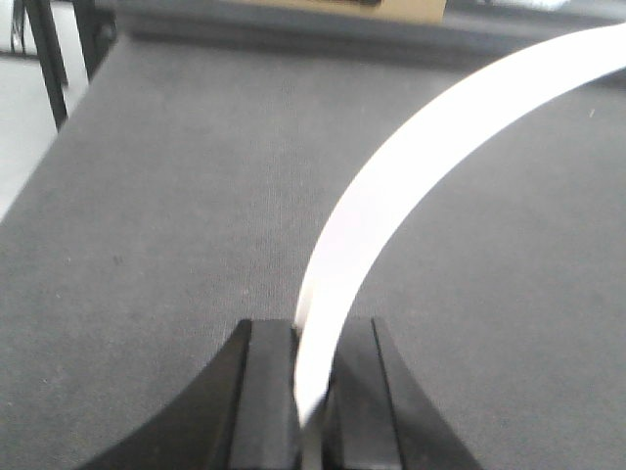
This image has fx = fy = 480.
Input: Looking at this photo, what's the depth of pixel (91, 275)?
Output: 44.8 centimetres
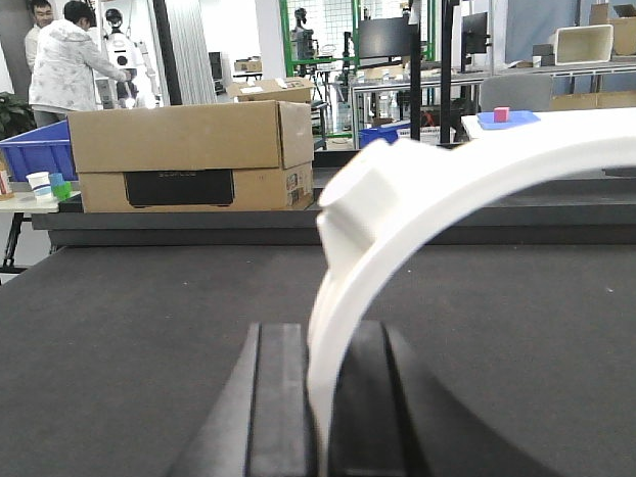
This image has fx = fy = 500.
Input: Looking at this photo, what's the depth of pixel (333, 378)?
Output: 8.8 centimetres
